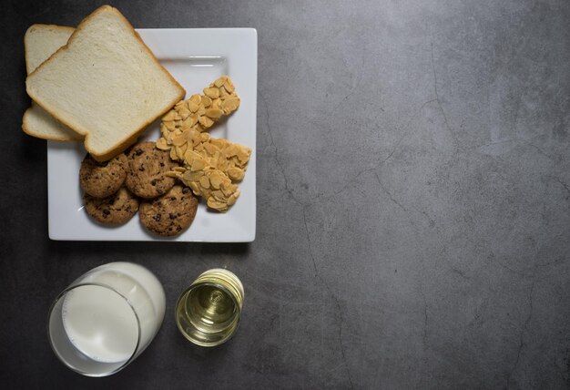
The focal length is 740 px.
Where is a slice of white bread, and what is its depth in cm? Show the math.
Pixel: (104, 84)
Opposite edges: (62, 47), (147, 124)
Size in pixels = sqrt((147 - 62)^2 + (124 - 47)^2) = 115 px
True size ≈ 11.0 cm
Depth = focal length * true size / size in pixels = 740 * 11.0 / 115 = 70.8 cm
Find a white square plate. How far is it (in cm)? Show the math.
Pixel: (239, 128)
Opposite edges: (87, 240), (257, 39)
Size in pixels = sqrt((257 - 87)^2 + (240 - 39)^2) = 263 px
True size ≈ 25.6 cm
Depth = focal length * true size / size in pixels = 740 * 25.6 / 263 = 72.0 cm
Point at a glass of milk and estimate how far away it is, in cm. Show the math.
Pixel: (106, 318)
Opposite edges: (59, 358), (155, 276)
Size in pixels = sqrt((155 - 59)^2 + (358 - 276)^2) = 126 px
True size ≈ 11.4 cm
Depth = focal length * true size / size in pixels = 740 * 11.4 / 126 = 67.0 cm
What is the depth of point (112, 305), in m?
0.67
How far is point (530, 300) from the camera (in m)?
0.78
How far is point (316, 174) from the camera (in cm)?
76.0
